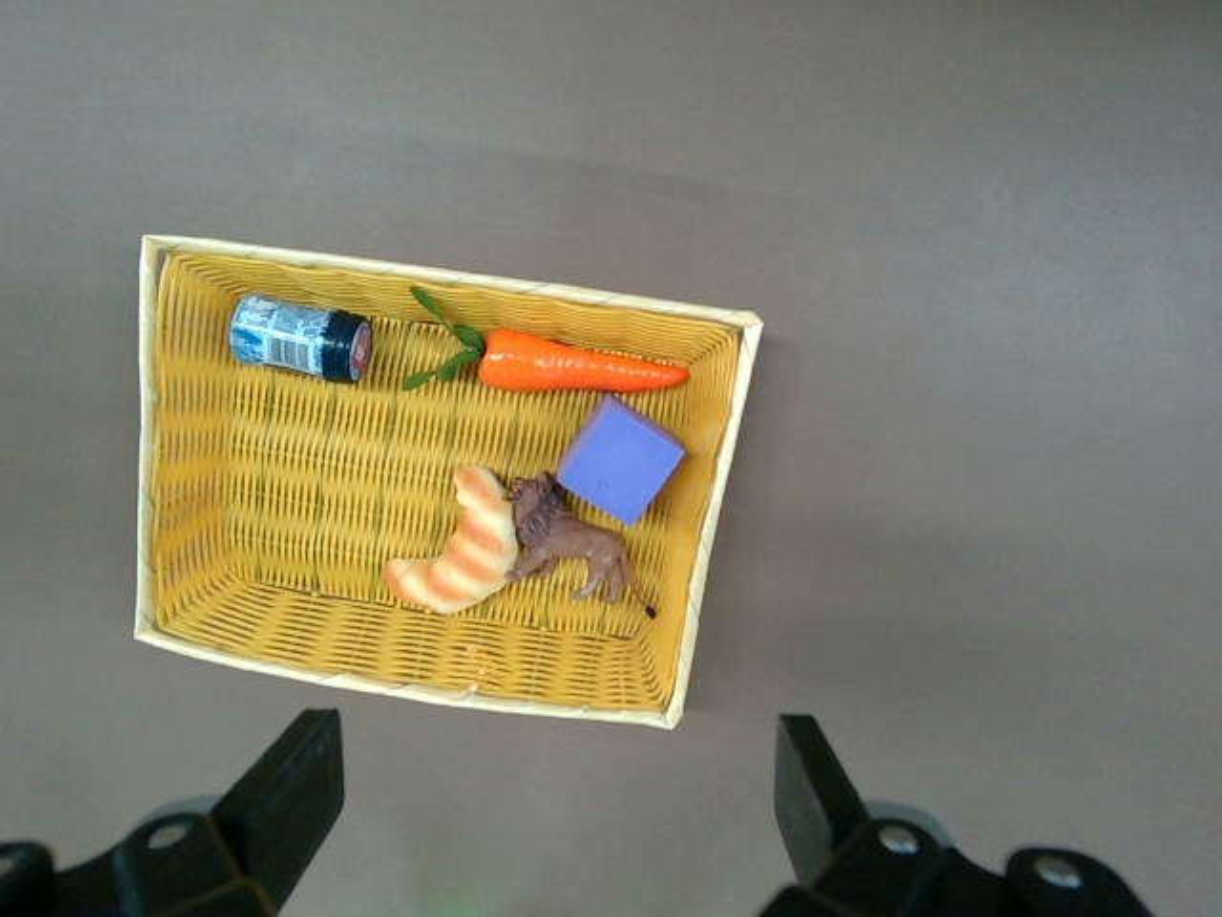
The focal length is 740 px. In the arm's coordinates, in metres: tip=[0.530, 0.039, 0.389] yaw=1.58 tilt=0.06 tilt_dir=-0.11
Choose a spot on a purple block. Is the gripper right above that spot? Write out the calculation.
Purple block: pixel (621, 457)
Going straight down, the gripper lands at: (598, 463)
Offset right in the picture ≈ 0.015 m
Offset up in the picture ≈ 0.004 m
Picture right, in the arm's axes = (cos(yaw), sin(yaw)) = (cos(1.58), sin(1.58)) = (-0.009, 1.000)
Picture up, in the arm's axes = (-sin(yaw), cos(yaw)) = (-1.000, -0.009)
Move = offset right × picture right + offset up × picture up = 0.015 × (-0.009, 1.000) + 0.004 × (-1.000, -0.009) = (-0.004, 0.015) m
New position = tip + move = (0.530, 0.039) + (-0.004, 0.015) = (0.526, 0.054) m
Distance to move = √((-0.004)² + 0.015²) = 0.016 m
Lined up (within 0.02 m)? 0.016 < 0.02, so yes
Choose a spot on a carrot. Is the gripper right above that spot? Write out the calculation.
Carrot: pixel (520, 362)
Going straight down, the gripper lands at: (598, 463)
Offset right in the picture ≈ -0.051 m
Offset up in the picture ≈ 0.066 m
Picture right, in the arm's axes = (cos(yaw), sin(yaw)) = (cos(1.58), sin(1.58)) = (-0.009, 1.000)
Picture up, in the arm's axes = (-sin(yaw), cos(yaw)) = (-1.000, -0.009)
Move = offset right × picture right + offset up × picture up = -0.051 × (-0.009, 1.000) + 0.066 × (-1.000, -0.009) = (-0.066, -0.052) m
New position = tip + move = (0.530, 0.039) + (-0.066, -0.052) = (0.464, -0.013) m
Distance to move = √((-0.066)² + (-0.052)²) = 0.084 m
Lined up (within 0.02 m)? 0.084 ≥ 0.02, so no
